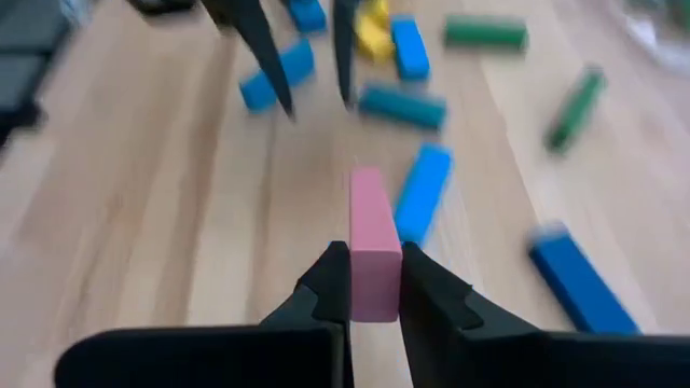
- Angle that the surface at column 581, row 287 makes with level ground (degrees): 2
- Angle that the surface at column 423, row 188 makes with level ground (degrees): 0
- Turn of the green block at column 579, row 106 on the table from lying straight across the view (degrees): 53
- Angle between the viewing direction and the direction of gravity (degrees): 31
